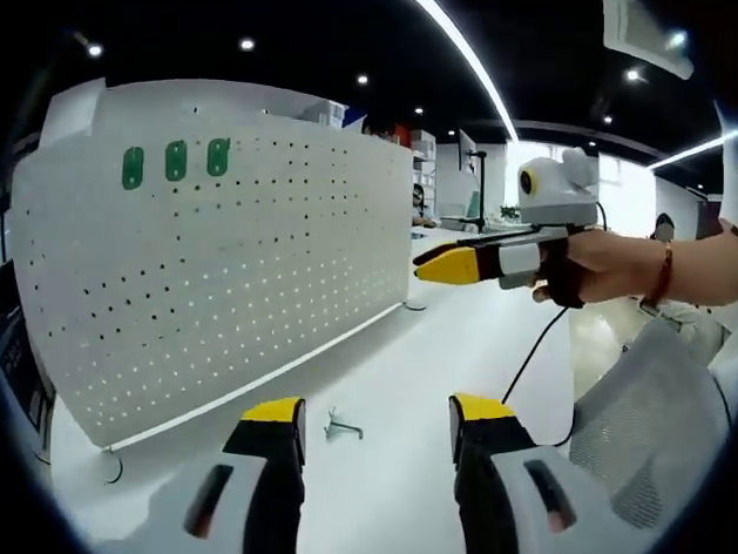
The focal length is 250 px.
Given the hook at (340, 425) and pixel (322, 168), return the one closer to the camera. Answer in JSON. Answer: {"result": "hook at (340, 425)"}
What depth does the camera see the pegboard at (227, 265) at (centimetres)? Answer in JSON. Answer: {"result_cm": 26.3}
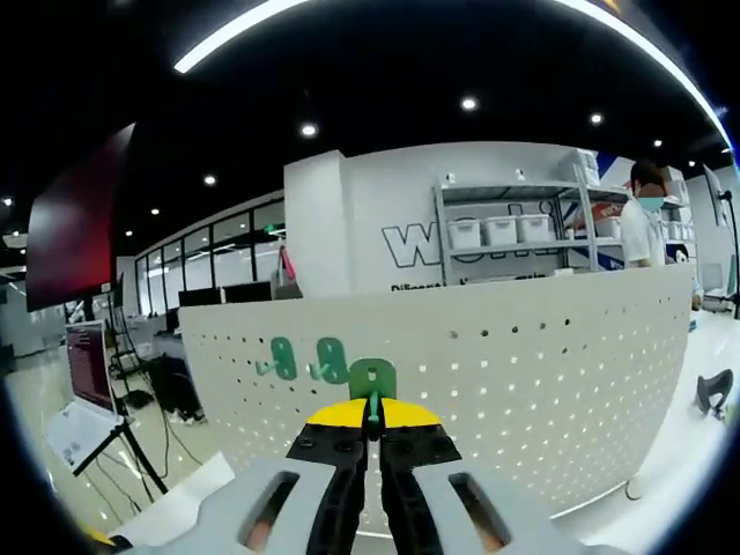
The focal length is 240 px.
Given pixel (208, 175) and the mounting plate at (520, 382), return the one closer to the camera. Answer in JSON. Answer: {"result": "mounting plate at (520, 382)"}
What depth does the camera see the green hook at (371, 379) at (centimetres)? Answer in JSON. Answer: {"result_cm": 12.2}
